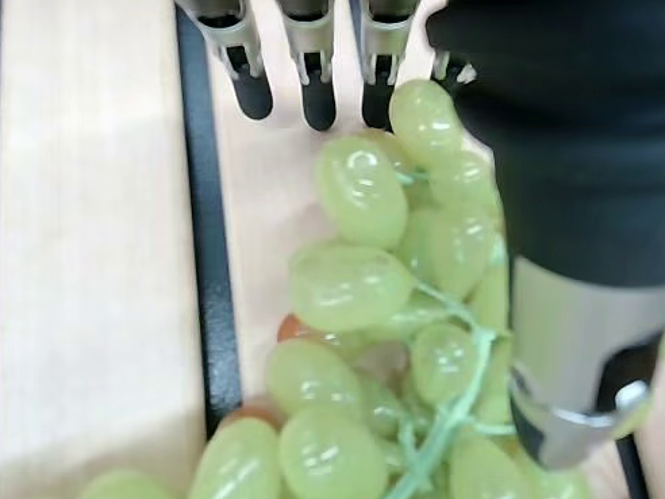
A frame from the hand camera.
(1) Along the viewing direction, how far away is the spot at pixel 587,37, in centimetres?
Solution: 4.1cm
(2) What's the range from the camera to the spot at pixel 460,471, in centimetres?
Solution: 10.9cm
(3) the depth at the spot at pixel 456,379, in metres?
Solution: 0.117m
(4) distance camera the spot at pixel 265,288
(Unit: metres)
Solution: 0.153m
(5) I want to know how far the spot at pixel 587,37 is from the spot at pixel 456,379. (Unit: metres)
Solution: 0.096m
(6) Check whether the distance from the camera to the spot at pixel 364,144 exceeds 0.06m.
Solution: yes
